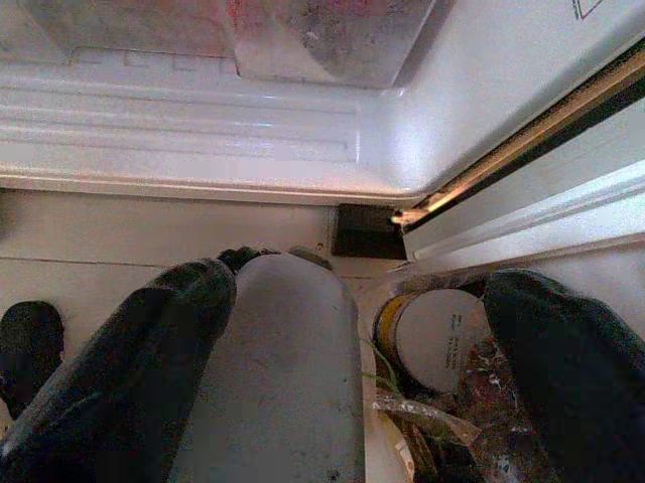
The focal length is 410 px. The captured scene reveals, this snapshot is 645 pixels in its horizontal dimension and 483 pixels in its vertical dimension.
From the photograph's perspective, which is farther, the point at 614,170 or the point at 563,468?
the point at 614,170

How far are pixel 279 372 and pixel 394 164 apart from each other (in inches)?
12.72

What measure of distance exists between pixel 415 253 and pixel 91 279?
407mm

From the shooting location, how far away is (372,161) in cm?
40.5

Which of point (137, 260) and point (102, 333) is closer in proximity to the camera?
point (102, 333)

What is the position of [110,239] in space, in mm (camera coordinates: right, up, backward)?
(-270, -3, -518)

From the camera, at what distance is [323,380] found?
0.113 m

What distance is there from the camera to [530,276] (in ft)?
0.303

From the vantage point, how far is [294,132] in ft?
1.353

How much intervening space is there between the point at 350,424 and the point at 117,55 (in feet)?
1.361

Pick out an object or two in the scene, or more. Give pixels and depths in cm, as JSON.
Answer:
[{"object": "floor", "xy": [122, 252], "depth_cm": 51.9}]

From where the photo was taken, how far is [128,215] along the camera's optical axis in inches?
20.23

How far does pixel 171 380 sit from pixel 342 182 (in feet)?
1.089

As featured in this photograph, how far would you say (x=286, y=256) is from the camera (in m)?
0.169

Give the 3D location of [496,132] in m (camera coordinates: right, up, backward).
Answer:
(0.101, 0.061, -0.238)

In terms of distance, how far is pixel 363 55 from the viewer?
1.201 feet

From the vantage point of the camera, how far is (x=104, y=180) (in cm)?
38.4

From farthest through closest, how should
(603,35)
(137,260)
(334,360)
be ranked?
(137,260) > (603,35) > (334,360)
